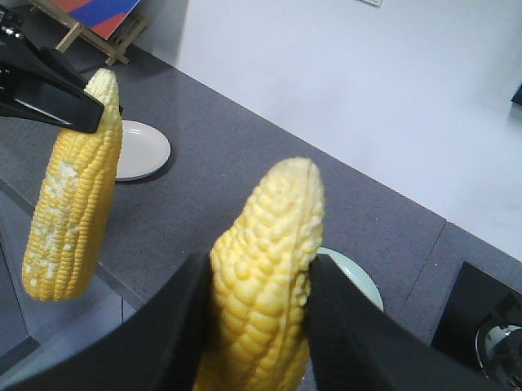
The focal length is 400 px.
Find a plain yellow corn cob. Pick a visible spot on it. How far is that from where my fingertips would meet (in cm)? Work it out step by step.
Where the fingertips would meet: pixel (260, 284), depth ≈ 12.0 cm
Plain yellow corn cob: pixel (73, 207), depth ≈ 29.1 cm
Ahead = object depth - fingertip depth = 29.1 - 12.0 = 17.1 cm
Right of the fingertips ≈ -13.4 cm
Down from the fingertips ≈ -1.4 cm
Distance = sqrt(ahead^2 + right^2 + down^2) = sqrt(17.1^2 + (-13.4)^2 + (-1.4)^2) = 21.8 cm
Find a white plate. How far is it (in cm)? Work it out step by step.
Location: (364, 281)
Edge pixels: (326, 247), (381, 298)
Size in pixels = sqrt((381 - 326)^2 + (298 - 247)^2) = 75 px
Real size ≈ 12.5 cm
Distance from the camera = focal length * real size / size in pixels = 400 * 12.5 / 75 = 66.7 cm
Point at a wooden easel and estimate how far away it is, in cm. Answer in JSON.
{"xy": [112, 46], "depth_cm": 105.5}
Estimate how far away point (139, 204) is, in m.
0.757
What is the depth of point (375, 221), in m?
0.856
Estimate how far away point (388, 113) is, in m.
0.884
